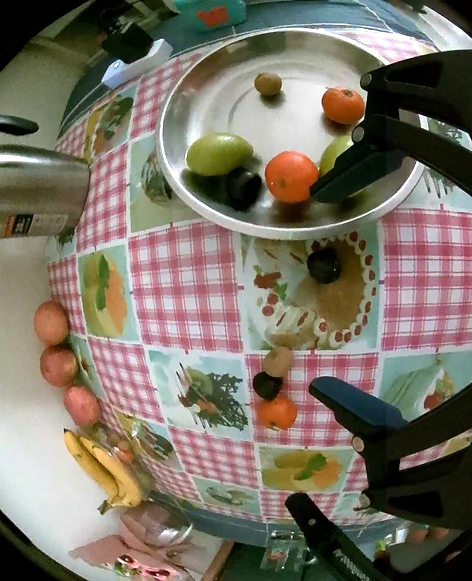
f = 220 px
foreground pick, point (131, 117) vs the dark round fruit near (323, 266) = dark round fruit near (323, 266)
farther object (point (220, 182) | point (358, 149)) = point (220, 182)
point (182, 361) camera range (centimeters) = 22.2
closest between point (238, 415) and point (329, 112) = point (329, 112)
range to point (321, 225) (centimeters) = 13.5
